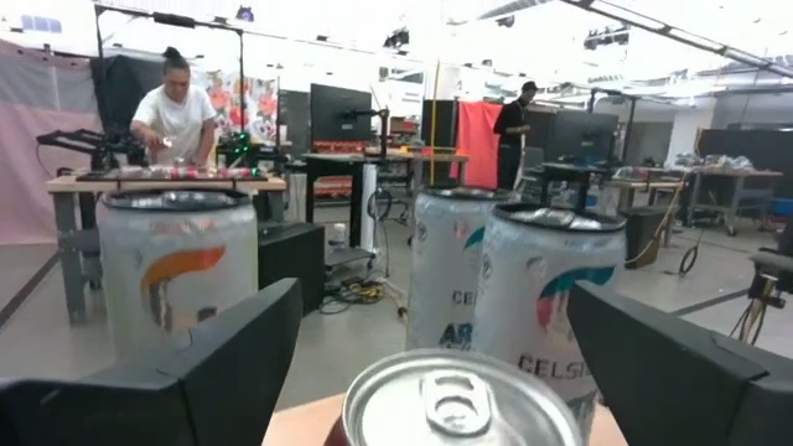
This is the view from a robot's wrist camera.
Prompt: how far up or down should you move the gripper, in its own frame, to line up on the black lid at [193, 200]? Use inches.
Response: 0.5 in up

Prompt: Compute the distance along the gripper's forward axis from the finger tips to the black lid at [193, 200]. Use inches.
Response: about 2.1 in

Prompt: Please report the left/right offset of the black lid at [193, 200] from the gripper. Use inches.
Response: 3.6 in left

